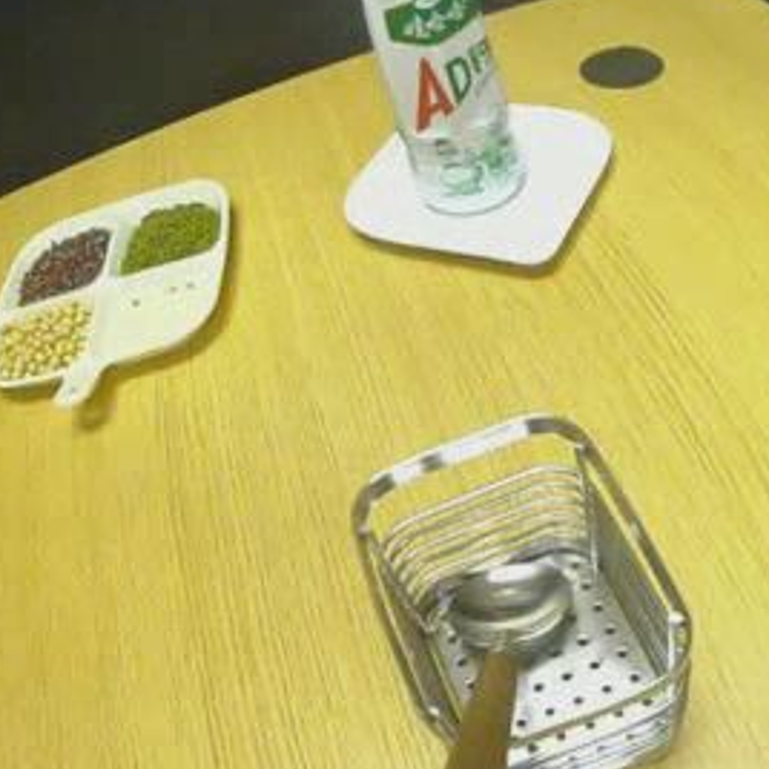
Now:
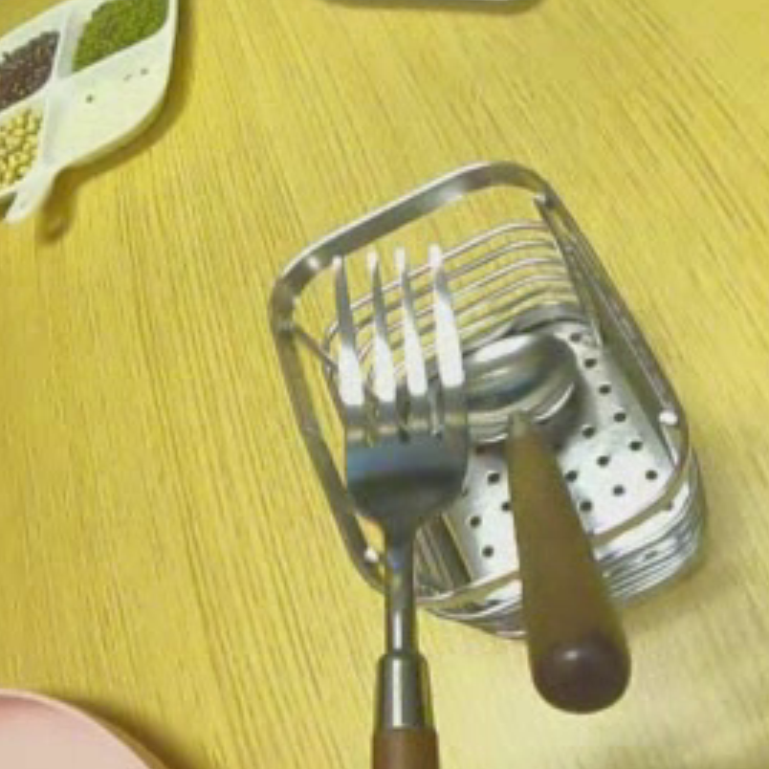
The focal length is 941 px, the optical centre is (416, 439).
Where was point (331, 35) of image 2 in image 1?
[367, 278]
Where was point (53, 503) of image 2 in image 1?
[73, 663]
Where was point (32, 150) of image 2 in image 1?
[79, 342]
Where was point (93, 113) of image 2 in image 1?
[139, 317]
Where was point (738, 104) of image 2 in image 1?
[720, 372]
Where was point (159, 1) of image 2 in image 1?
[209, 219]
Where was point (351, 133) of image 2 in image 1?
[383, 367]
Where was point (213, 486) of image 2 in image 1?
[235, 663]
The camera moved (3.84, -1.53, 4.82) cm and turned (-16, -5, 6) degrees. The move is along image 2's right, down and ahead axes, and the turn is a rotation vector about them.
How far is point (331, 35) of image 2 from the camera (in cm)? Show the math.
In image 1: (367, 278)
Lens distortion: too large to triangulate
Depth ≈ 40.3 cm
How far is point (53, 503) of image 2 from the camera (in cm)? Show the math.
In image 1: (73, 663)
Lens distortion: too large to triangulate
Depth ≈ 35.6 cm
